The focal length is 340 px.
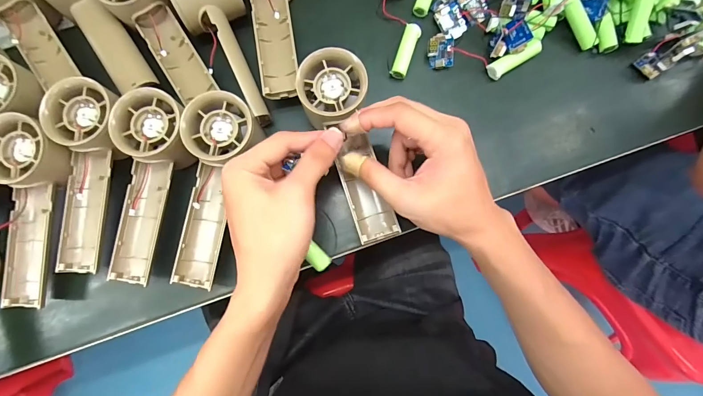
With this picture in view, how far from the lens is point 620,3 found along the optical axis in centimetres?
31.8

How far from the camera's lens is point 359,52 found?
1.088 ft

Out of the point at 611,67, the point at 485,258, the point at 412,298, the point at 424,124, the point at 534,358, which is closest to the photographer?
the point at 424,124

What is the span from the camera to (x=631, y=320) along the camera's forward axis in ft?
2.032

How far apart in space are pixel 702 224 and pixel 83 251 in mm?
700

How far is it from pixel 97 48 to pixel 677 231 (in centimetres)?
70.8

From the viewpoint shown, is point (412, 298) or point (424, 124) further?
point (412, 298)

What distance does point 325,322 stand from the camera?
46.4 centimetres

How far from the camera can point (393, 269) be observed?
50.5 cm

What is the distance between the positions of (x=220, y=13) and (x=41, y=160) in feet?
0.621

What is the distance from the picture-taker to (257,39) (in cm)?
30.3

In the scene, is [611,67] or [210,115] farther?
[611,67]

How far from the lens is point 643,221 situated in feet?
1.590

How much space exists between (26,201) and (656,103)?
0.578 meters

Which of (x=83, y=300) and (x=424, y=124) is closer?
(x=424, y=124)

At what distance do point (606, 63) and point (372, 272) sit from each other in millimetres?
374

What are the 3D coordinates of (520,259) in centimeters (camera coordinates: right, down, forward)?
(13.3, 4.9, 27.3)

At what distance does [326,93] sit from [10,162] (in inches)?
10.42

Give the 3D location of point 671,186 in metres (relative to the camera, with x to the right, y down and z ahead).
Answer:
(0.421, -0.015, 0.460)

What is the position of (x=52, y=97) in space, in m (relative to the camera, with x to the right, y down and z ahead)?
(-0.242, -0.081, 0.270)

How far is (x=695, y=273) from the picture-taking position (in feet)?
1.510

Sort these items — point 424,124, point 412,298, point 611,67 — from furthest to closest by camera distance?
1. point 412,298
2. point 611,67
3. point 424,124

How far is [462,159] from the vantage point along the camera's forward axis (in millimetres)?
231
